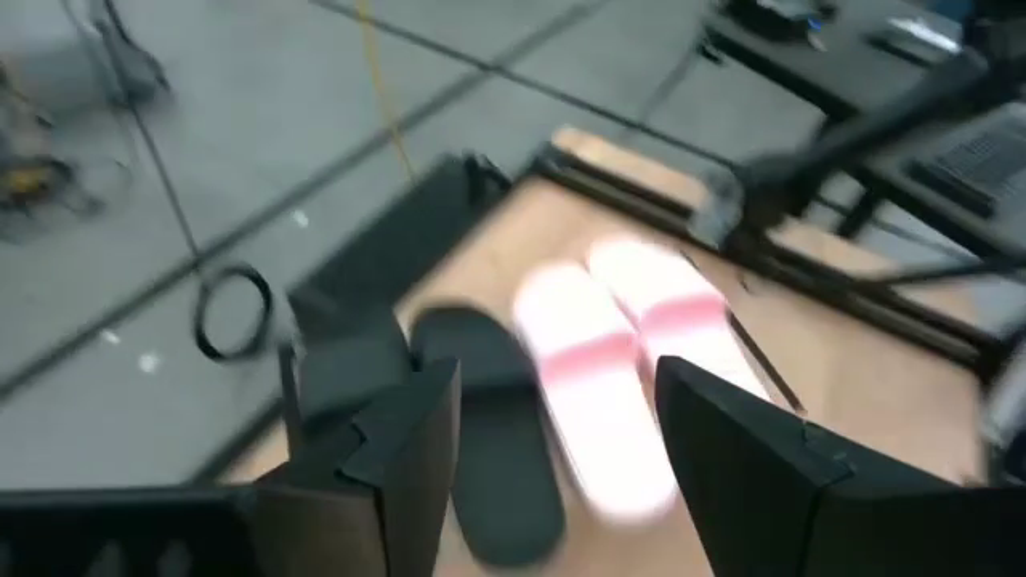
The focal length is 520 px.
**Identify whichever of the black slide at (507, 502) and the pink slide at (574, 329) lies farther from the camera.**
the pink slide

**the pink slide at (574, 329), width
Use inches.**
3.3 in

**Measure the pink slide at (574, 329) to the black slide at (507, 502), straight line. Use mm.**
155 mm

